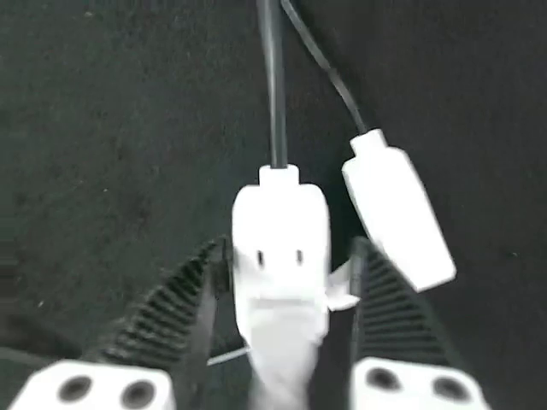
The distance between the lens and the corded socket near (x=281, y=231) is 0.113 meters.
The camera sees the spot at (x=420, y=99) at a depth of 0.147 meters.
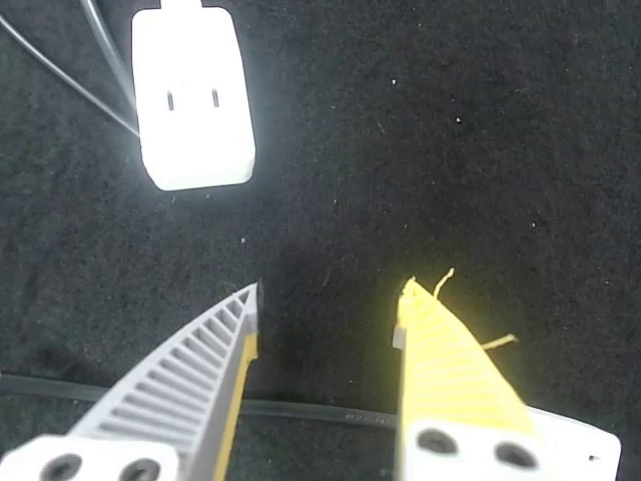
The distance between the lens and the small socket near (x=193, y=100) is 0.126 meters.
The camera sees the spot at (x=308, y=308) at a depth of 0.148 meters.
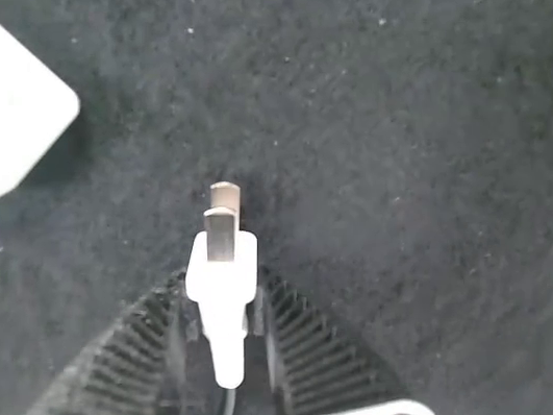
The distance between the lens and the white plug near (x=221, y=259) is 0.106 meters.
The camera sees the spot at (x=531, y=189) at a depth of 0.126 meters.
